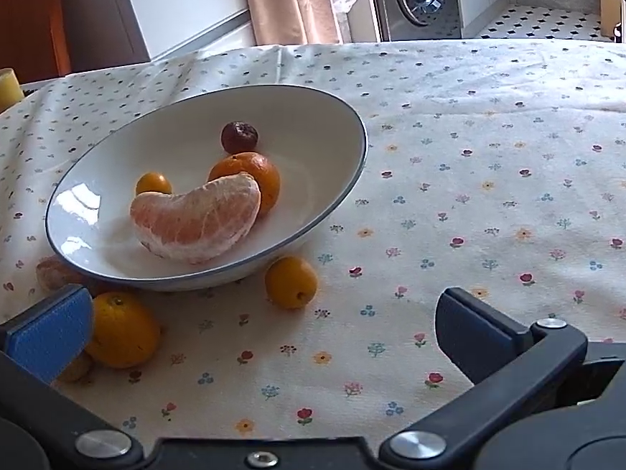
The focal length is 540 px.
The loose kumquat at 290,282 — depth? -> 25.3cm
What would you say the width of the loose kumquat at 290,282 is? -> 2.6cm
